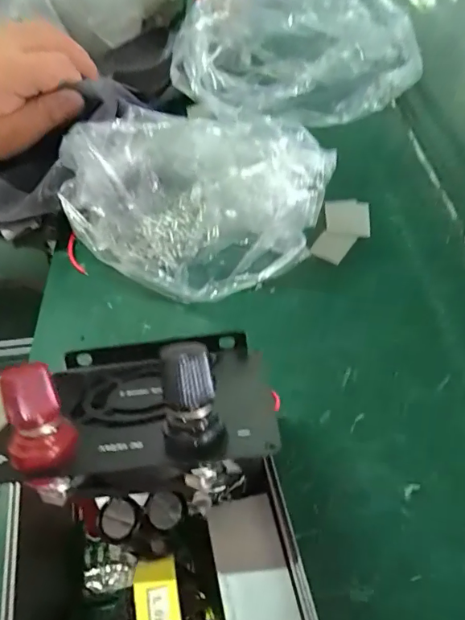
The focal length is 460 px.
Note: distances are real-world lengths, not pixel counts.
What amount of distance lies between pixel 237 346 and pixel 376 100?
0.936 feet

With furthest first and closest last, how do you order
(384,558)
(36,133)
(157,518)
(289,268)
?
1. (36,133)
2. (289,268)
3. (384,558)
4. (157,518)

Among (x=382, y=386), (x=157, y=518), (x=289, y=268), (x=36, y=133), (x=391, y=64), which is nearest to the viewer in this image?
(x=157, y=518)

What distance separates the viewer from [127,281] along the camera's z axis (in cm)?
30.2

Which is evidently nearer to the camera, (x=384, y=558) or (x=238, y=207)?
(x=384, y=558)

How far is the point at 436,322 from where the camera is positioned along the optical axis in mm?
278

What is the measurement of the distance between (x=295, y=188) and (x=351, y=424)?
13.3 centimetres

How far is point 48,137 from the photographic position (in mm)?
332

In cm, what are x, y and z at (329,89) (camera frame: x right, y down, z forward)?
(8.1, -18.6, 39.0)

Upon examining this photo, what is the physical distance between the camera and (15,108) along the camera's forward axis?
31.1 centimetres

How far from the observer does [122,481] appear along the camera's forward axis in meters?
0.159

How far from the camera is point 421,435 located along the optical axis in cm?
23.5

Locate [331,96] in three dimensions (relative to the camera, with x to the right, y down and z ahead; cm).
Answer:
(8.3, -18.0, 39.0)

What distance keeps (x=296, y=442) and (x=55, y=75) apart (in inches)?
11.38

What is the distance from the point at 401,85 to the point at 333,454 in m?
0.314

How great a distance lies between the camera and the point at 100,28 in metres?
0.447

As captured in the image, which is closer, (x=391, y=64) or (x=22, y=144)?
(x=22, y=144)

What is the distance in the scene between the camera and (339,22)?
0.372 meters

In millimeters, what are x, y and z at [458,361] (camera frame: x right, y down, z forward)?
(124, 28, 260)

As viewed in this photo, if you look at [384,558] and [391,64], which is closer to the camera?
[384,558]

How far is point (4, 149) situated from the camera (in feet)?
1.094

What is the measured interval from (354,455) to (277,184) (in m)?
0.153

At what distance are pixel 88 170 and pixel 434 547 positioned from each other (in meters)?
0.282
